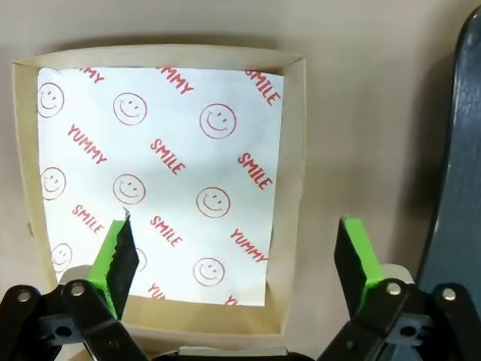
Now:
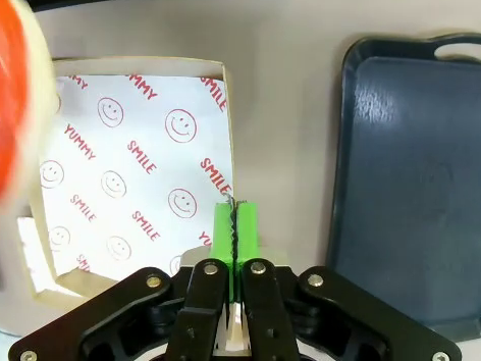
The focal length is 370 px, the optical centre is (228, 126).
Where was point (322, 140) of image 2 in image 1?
[392, 200]
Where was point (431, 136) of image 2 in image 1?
out of view
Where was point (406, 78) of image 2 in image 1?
out of view
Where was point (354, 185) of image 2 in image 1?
[435, 272]
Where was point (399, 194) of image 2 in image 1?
out of view
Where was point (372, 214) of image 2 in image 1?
hidden
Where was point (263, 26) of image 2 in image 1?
out of view
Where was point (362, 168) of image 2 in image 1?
[453, 245]
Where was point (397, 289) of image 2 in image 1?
out of view
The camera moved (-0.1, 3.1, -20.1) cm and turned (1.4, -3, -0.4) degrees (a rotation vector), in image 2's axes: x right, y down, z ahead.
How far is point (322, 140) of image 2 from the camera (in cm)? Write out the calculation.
Match in image 1: (392, 200)
Lens distortion: too large to triangulate
Depth ≈ 37.9 cm
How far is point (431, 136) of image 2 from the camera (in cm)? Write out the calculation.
Match in image 1: out of view, so can't triangulate
Depth ≈ 35.8 cm
